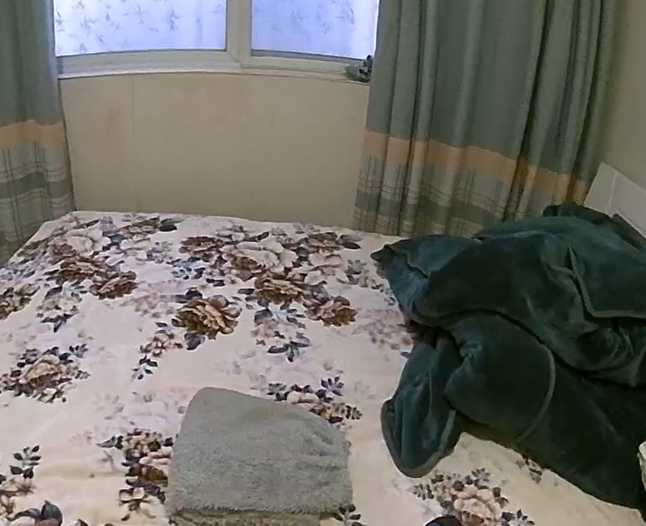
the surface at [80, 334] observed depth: 1083 millimeters
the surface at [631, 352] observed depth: 949 millimeters
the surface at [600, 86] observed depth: 1649 millimeters
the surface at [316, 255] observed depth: 1572 millimeters
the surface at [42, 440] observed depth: 786 millimeters
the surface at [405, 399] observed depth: 1003 millimeters
